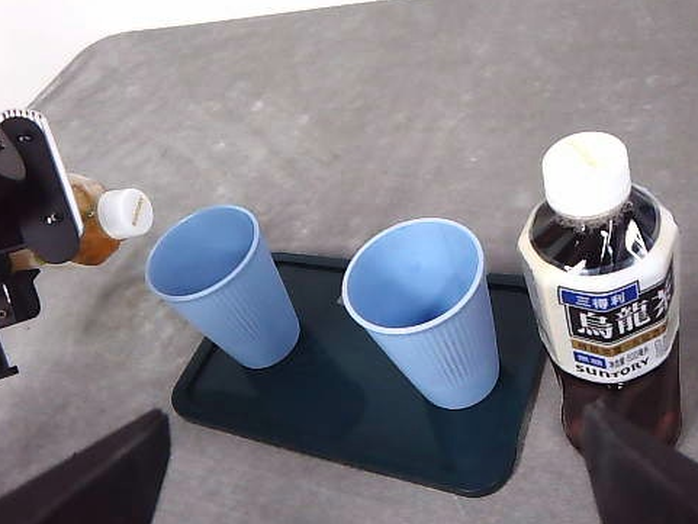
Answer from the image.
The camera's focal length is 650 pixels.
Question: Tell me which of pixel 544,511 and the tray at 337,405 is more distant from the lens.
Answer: the tray at 337,405

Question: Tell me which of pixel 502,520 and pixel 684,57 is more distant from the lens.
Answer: pixel 684,57

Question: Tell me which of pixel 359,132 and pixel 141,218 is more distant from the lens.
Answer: pixel 359,132

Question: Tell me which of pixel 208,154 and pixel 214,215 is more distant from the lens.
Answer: pixel 208,154

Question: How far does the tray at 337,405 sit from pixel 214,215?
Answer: roughly 15.8 centimeters

